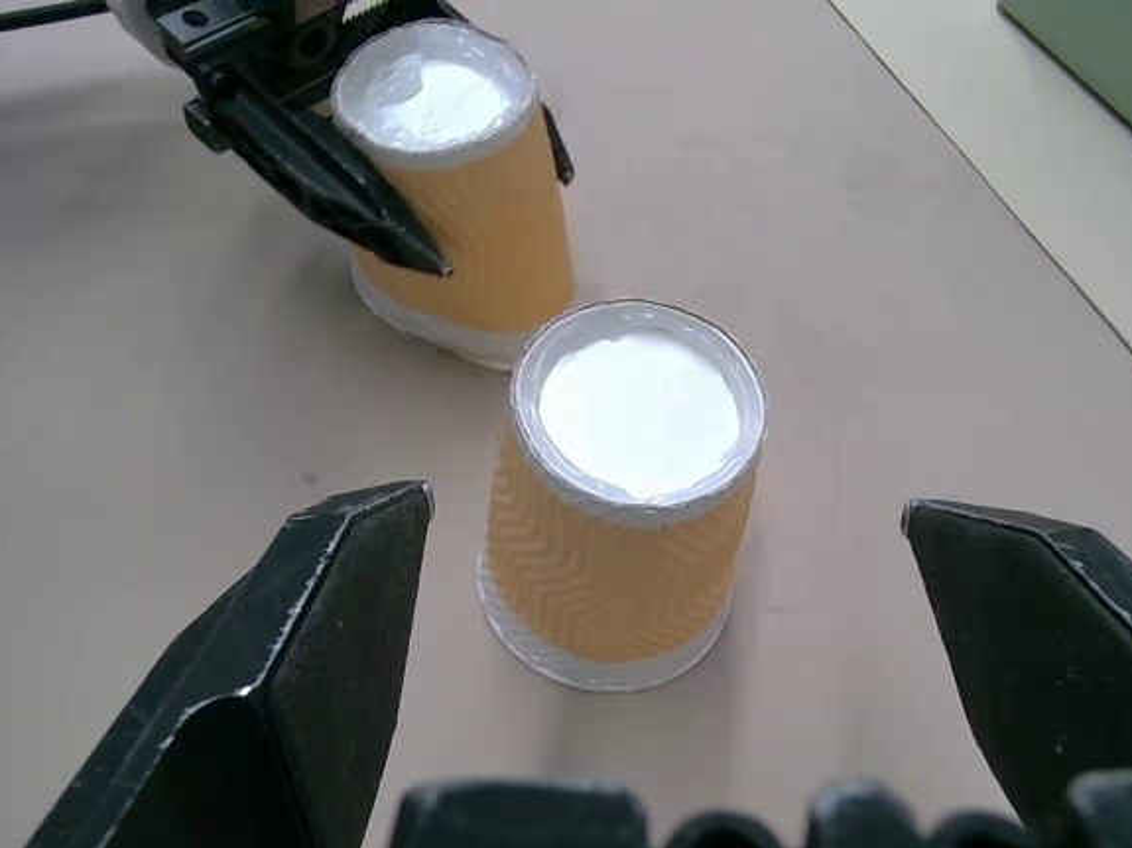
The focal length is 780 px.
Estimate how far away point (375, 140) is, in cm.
19.8
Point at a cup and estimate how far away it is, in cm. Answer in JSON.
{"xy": [636, 427], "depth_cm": 16.2}
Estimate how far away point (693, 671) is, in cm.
21.1
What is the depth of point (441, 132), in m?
0.201
